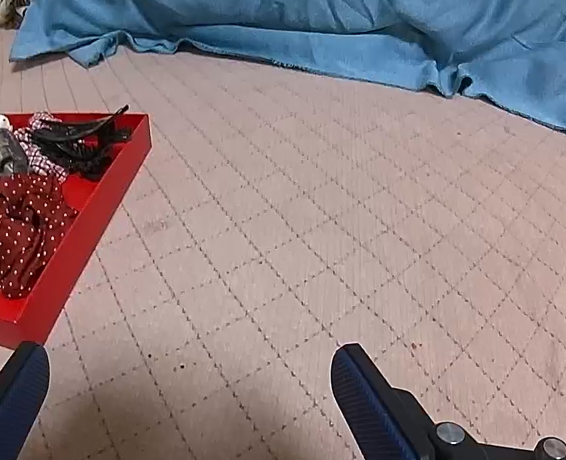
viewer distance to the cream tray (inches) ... No cream tray in this image.
